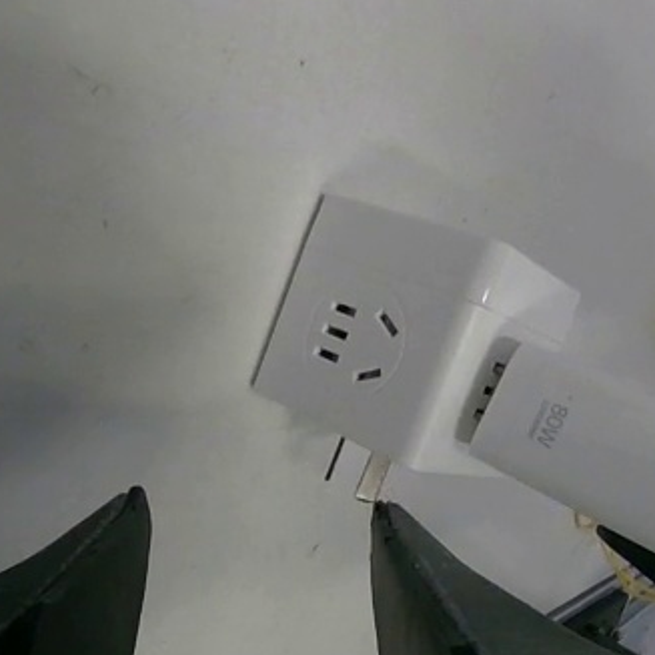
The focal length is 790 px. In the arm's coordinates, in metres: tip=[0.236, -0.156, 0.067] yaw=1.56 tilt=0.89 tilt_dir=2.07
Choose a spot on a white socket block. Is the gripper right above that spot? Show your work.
White socket block: pixel (363, 347)
Spot straight below the gripper: (82, 413)
Error right in the image ≈ 0.062 m
Error up in the image ≈ 0.009 m
Image right, in the arm's axes = (cos(yaw), sin(yaw)) = (cos(1.56), sin(1.56)) = (0.011, 1.000)
Image up, in the arm's axes = (-sin(yaw), cos(yaw)) = (-1.000, 0.011)
Move = error right · image right + error up · image up = 0.062 · (0.011, 1.000) + 0.009 · (-1.000, 0.011) = (-0.008, 0.062) m
New position = tip + move = (0.236, -0.156) + (-0.008, 0.062) = (0.228, -0.094) m
Length of the move = √((-0.008)² + 0.062²) = 0.063 m
Lined up (within 0.02 m)? 0.063 ≥ 0.02, so no
